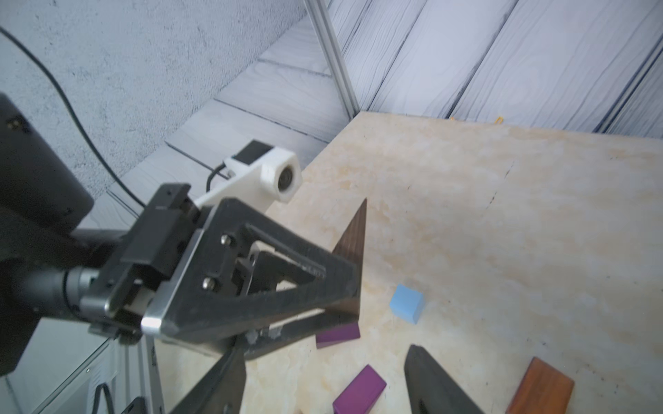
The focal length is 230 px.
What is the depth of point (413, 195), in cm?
39.9
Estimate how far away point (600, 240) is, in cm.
25.5
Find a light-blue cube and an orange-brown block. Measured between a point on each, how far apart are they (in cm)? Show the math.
Light-blue cube: at (406, 304), depth ≈ 27.2 cm
Orange-brown block: at (542, 395), depth ≈ 19.9 cm
Gap across the image ≈ 10.5 cm
Depth gap = 27.2 − 19.9 = 7.3 cm
Straight-line distance = √(gap across the image² + depth gap²) = √(10.5² + 7.3²) = 12.8 cm
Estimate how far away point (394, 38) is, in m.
0.494
